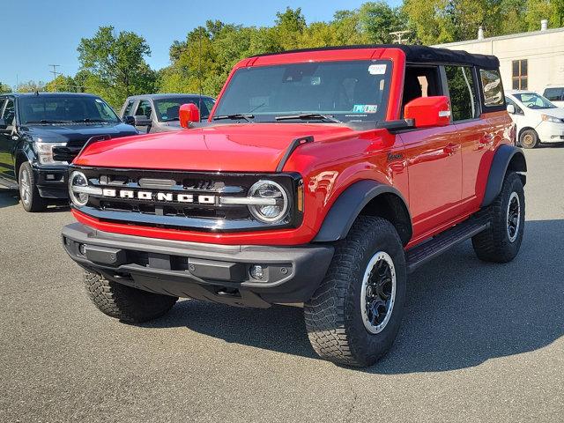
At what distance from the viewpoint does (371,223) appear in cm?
373

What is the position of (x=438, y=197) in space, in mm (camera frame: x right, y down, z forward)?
(1199, -105, 4773)

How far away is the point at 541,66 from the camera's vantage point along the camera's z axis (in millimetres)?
39750

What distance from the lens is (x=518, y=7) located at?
7700 centimetres

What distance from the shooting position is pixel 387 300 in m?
3.91

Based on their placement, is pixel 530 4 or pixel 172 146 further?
pixel 530 4

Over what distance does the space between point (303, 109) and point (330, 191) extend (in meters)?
1.32

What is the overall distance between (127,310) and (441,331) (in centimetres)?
221

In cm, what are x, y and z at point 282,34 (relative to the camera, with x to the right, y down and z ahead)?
(3, -1317, 4644)

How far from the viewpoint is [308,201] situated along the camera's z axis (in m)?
3.29

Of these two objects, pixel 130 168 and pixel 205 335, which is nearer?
pixel 130 168

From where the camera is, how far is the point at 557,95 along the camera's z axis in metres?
23.0

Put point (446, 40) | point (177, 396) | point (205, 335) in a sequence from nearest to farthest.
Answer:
point (177, 396), point (205, 335), point (446, 40)

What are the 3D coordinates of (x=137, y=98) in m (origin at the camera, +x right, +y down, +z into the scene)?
(-3.21, -2.50, 13.77)

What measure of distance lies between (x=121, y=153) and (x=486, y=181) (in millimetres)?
3476

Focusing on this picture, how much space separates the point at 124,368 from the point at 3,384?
683mm

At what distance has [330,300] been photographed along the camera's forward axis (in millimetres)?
3467

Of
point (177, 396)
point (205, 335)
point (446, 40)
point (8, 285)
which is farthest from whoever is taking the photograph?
point (446, 40)

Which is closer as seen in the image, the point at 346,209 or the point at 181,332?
the point at 346,209

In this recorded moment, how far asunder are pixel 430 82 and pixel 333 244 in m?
2.20

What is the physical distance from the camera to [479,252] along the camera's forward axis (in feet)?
19.9

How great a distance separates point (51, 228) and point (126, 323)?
4.40 meters

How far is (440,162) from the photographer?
4773 millimetres
